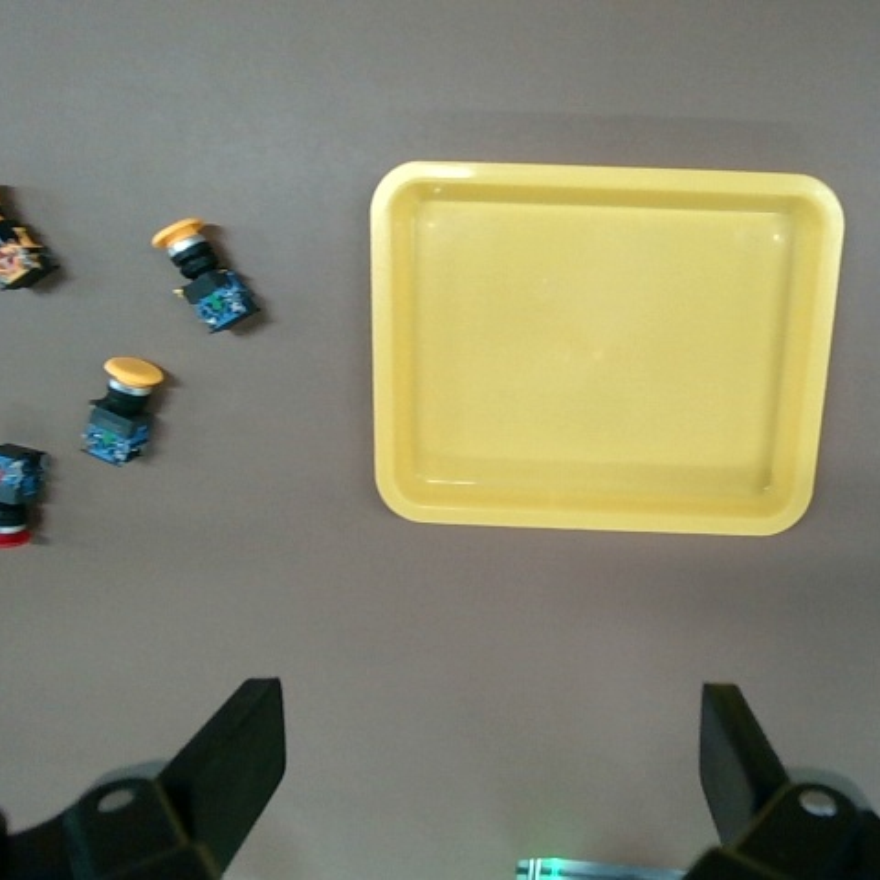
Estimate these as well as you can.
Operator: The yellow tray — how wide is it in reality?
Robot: 33.1 centimetres
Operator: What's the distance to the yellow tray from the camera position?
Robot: 54.2 centimetres
